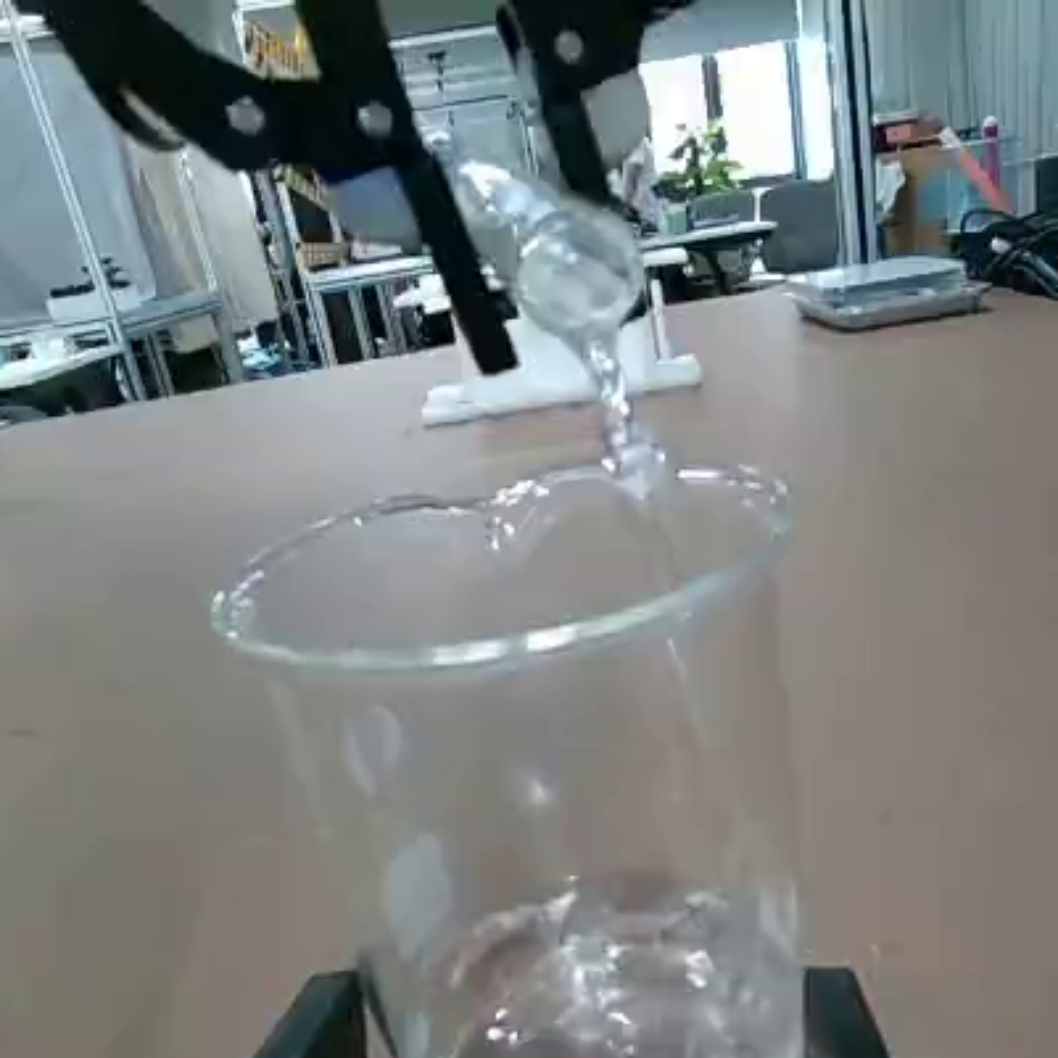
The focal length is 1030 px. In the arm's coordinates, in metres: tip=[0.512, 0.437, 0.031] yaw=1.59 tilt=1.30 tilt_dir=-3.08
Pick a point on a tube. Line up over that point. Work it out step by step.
Tube: pixel (552, 251)
Going straight down, the gripper lands at: (591, 995)
Error right in the image ≈ 0.001 m
Error up in the image ≈ 0.127 m
Image right, in the arm's axes = (cos(yaw), sin(yaw)) = (cos(1.59), sin(1.59)) = (-0.019, 1.000)
Image up, in the arm's axes = (-sin(yaw), cos(yaw)) = (-1.000, -0.019)
Move = error right × image right + error up × image up = 0.001 × (-0.019, 1.000) + 0.127 × (-1.000, -0.019) = (-0.127, -0.001) m
New position = tip + move = (0.512, 0.437) + (-0.127, -0.001) = (0.385, 0.436) m
Distance to move = √((-0.127)² + (-0.001)²) = 0.127 m
Already lined up (within 0.02 m)? 0.127 ≥ 0.02, so no
